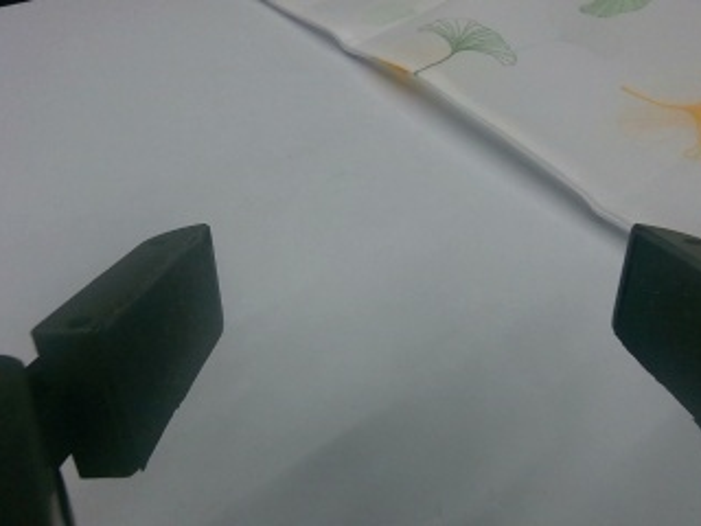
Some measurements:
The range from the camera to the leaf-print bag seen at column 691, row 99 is 8.1 inches.
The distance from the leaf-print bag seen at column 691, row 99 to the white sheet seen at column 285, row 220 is 7.6 inches.
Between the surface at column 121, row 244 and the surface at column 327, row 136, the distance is 3.9 inches.
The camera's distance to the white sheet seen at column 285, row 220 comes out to 7.3 inches.
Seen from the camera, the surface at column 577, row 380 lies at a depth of 5.2 inches.
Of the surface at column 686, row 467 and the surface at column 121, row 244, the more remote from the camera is the surface at column 121, row 244.
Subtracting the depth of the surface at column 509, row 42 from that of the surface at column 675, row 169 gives -2.7 inches.
